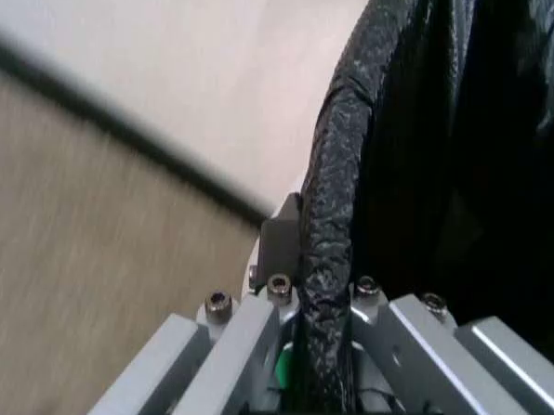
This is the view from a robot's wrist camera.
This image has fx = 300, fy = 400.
- farther from camera (the spot at x=16, y=390 vs the spot at x=164, y=265): The spot at x=164, y=265
- point-to-point distance the spot at x=16, y=390–the spot at x=164, y=265: 19 cm
- the spot at x=85, y=405 camera depth: 32 cm
- distance from the spot at x=64, y=10 to the spot at x=85, y=405: 38 cm
- the spot at x=101, y=62 compared to the spot at x=71, y=278, nearer: The spot at x=71, y=278
